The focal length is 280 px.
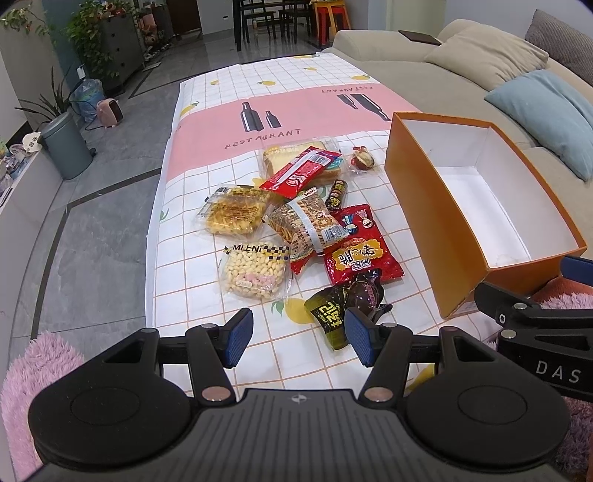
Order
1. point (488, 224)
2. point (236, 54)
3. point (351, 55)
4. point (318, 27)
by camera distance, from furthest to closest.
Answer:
point (236, 54) > point (318, 27) > point (351, 55) > point (488, 224)

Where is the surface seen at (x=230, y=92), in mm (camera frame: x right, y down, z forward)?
(-210, -482, 742)

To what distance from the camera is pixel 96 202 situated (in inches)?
43.85

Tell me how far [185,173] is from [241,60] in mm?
2595

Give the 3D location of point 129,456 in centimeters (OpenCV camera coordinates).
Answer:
(-3.3, 4.1, 3.4)

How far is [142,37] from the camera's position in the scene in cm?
292.6

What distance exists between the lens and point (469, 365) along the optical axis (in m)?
0.063

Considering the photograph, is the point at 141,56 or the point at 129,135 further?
the point at 141,56

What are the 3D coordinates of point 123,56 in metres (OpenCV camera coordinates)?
(-2.011, -2.199, 2.120)

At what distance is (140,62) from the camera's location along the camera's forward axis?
267.1 centimetres

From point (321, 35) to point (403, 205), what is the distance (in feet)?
9.744

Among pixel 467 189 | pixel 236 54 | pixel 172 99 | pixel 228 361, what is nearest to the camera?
pixel 228 361

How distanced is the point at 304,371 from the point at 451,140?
1.481 feet

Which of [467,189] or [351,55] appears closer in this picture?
[467,189]

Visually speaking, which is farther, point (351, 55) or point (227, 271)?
point (351, 55)

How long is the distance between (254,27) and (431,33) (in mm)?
2894

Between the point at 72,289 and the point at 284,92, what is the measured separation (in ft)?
3.462

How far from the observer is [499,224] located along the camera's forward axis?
1.262 feet

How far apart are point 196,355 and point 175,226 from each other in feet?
1.260

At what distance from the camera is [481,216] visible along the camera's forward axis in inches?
15.66

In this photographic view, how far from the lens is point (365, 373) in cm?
27.1

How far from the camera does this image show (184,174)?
0.500 meters

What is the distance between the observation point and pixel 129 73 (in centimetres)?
234.9
